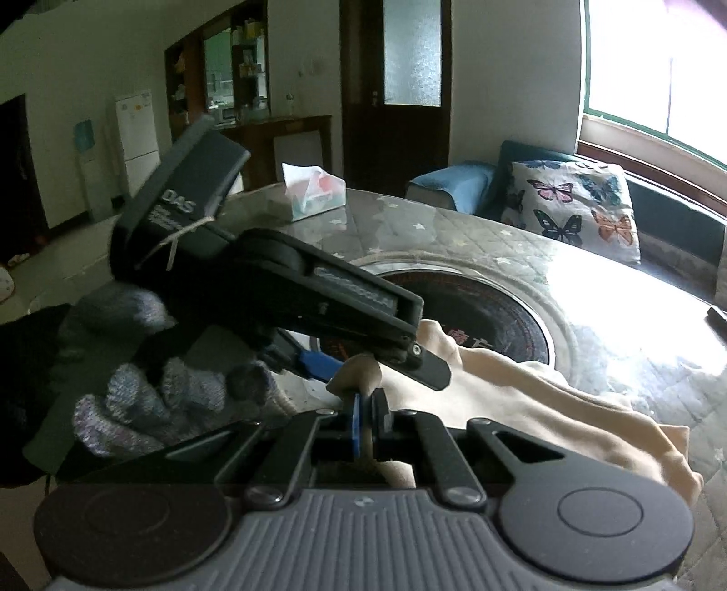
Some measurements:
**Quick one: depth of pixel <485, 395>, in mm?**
Around 220 millimetres.

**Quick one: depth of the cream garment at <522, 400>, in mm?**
Around 206 millimetres.

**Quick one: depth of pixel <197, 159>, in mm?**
Around 127 millimetres.

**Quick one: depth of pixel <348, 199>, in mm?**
Around 668 millimetres.

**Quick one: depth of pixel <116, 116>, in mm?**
Around 2687 millimetres.

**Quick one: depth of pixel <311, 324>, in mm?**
Around 145 millimetres.

